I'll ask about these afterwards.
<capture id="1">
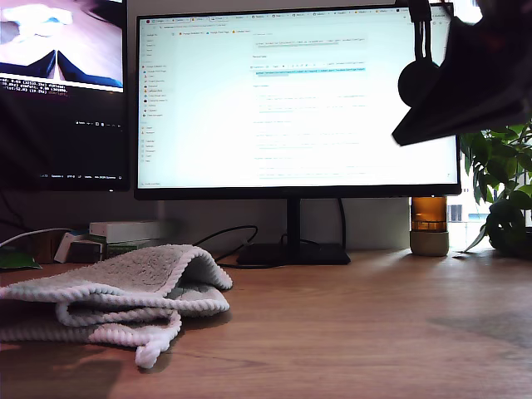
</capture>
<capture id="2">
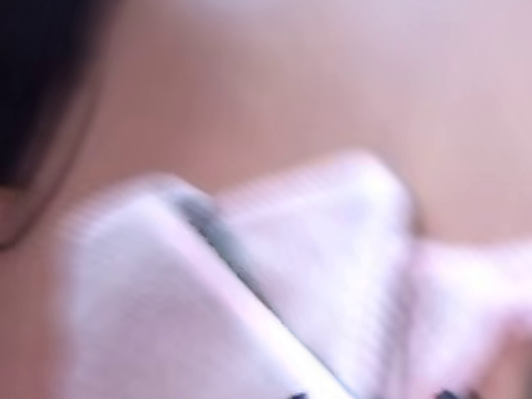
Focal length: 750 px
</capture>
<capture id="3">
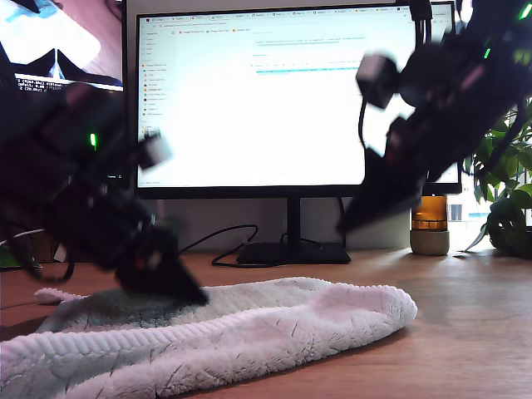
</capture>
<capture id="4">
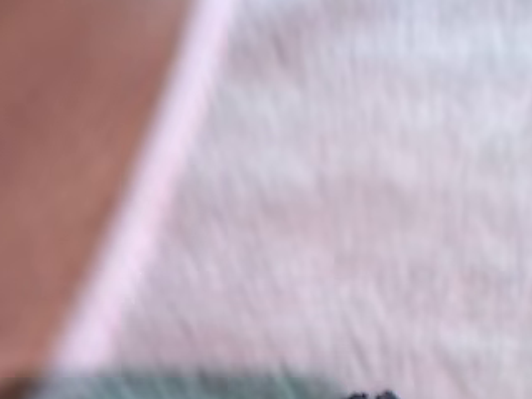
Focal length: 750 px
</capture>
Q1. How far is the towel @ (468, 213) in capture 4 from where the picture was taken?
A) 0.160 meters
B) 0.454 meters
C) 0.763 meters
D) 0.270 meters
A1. A

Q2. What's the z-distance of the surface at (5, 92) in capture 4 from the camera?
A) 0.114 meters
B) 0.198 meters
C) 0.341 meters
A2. B

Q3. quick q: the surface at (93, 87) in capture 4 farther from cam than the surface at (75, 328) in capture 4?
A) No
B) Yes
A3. B

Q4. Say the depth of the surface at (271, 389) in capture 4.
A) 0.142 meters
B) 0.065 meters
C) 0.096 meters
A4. A

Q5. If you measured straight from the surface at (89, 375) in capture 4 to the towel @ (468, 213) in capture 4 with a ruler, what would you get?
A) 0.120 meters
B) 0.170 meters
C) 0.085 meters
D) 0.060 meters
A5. C

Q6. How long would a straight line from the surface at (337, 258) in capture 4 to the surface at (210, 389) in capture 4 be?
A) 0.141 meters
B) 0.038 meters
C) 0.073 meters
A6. B

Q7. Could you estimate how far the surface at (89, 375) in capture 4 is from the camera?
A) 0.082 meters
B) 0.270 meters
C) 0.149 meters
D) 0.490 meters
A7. C

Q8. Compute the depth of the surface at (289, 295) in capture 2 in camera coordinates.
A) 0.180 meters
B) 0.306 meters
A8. B

